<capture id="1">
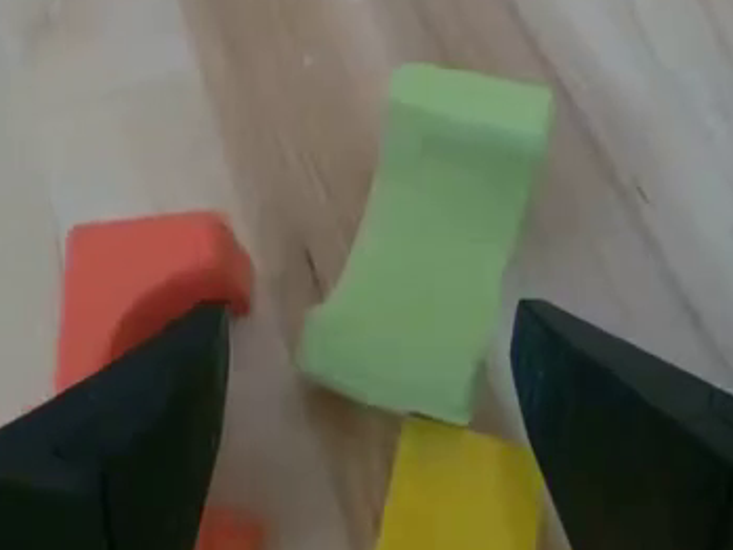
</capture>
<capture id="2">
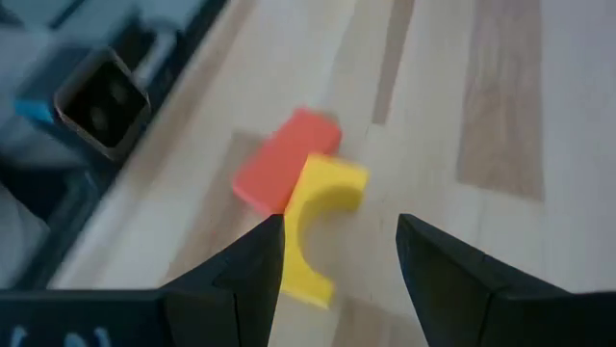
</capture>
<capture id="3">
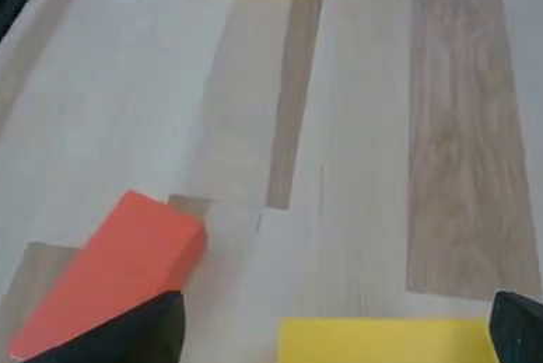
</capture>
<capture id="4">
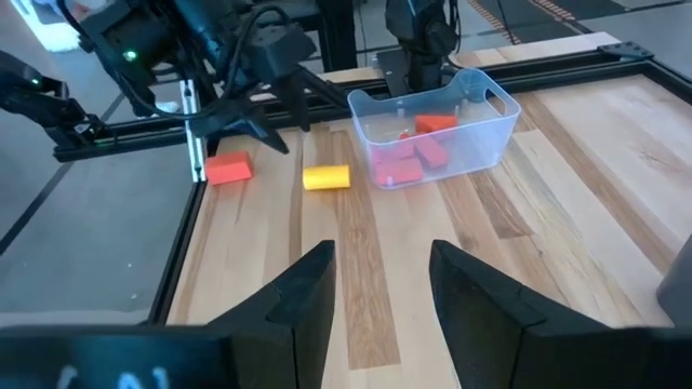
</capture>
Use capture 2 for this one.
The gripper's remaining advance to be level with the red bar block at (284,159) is 5.8 centimeters.
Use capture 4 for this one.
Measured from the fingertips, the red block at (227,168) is 43.0 centimeters away.
